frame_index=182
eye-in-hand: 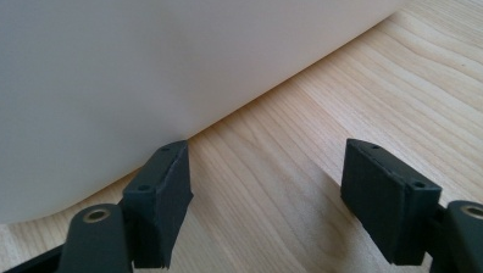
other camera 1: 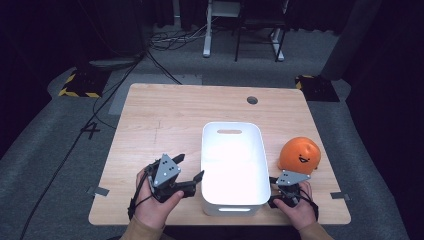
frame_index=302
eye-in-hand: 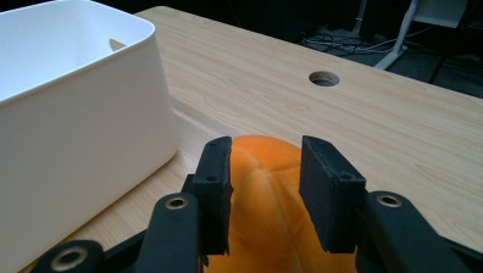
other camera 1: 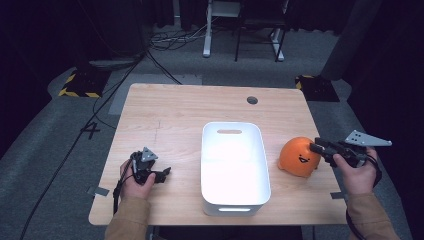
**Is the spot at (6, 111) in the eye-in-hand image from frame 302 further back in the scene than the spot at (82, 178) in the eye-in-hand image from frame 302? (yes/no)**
no

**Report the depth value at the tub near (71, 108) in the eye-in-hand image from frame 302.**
Estimated at 0.190 m.

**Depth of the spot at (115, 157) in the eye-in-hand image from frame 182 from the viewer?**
About 0.084 m.

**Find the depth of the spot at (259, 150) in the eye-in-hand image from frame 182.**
About 0.119 m from the camera.

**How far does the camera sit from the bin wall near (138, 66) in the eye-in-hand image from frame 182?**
Its depth is about 0.068 m.

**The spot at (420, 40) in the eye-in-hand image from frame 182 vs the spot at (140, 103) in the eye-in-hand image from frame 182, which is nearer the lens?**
Pretty sure it's the spot at (140, 103) in the eye-in-hand image from frame 182.

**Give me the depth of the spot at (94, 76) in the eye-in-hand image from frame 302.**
It's 0.192 m away.

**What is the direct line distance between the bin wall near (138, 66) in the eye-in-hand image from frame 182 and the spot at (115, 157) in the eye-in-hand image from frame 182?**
It comes to 0.032 m.

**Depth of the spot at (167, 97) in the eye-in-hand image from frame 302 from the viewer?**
That's 0.267 m.

